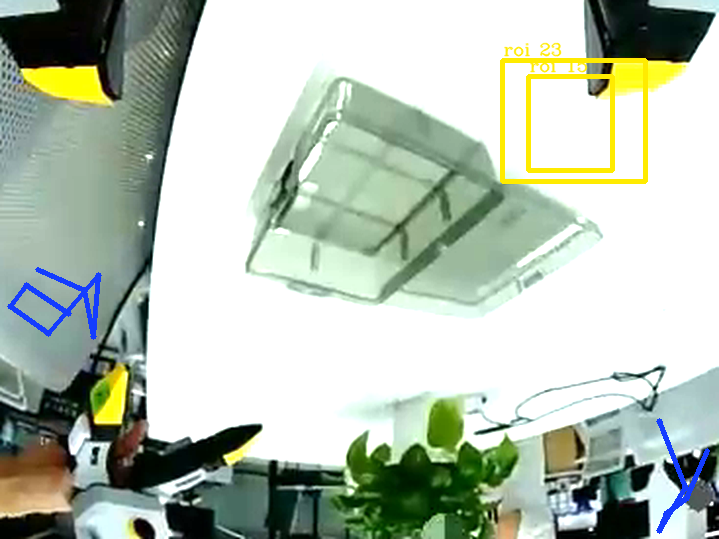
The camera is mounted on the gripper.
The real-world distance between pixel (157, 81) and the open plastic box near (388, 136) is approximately 15.0 cm.
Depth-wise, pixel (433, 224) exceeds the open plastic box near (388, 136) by 9.2 cm.
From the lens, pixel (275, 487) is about 194.7 cm away.
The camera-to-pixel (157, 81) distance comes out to 21.7 cm.
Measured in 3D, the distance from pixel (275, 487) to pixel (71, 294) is 202.4 cm.
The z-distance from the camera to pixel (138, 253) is 36.5 cm.
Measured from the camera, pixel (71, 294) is 28.4 cm away.
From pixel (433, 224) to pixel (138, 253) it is 28.1 cm.
